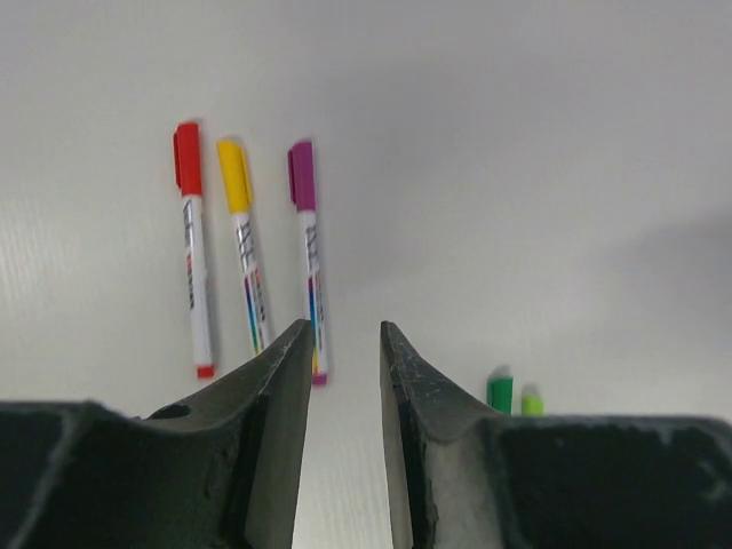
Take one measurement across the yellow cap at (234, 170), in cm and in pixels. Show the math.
True span ≈ 4.1 cm
Edges: (229, 141), (242, 212)
Apparent span = sqrt((242 - 229)^2 + (212 - 141)^2) = 72 px
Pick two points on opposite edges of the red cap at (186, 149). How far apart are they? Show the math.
True span ≈ 4.0 cm
Edges: (185, 122), (189, 194)
Apparent span = sqrt((189 - 185)^2 + (194 - 122)^2) = 72 px
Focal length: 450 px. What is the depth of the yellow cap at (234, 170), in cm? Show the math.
Distance from the camera = focal length * true span / apparent span = 450 * 4.1 / 72 = 25.6 cm
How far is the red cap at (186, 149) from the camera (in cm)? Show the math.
Distance from the camera = focal length * true span / apparent span = 450 * 4.0 / 72 = 25.0 cm
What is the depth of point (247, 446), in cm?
6.8
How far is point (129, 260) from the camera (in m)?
0.243
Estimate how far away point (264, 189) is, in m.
0.261
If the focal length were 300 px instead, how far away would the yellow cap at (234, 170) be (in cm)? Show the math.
Distance from the camera = focal length * true span / apparent span = 300 * 4.1 / 72 = 17.1 cm
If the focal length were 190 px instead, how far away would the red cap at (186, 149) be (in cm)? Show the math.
Distance from the camera = focal length * true span / apparent span = 190 * 4.0 / 72 = 10.6 cm
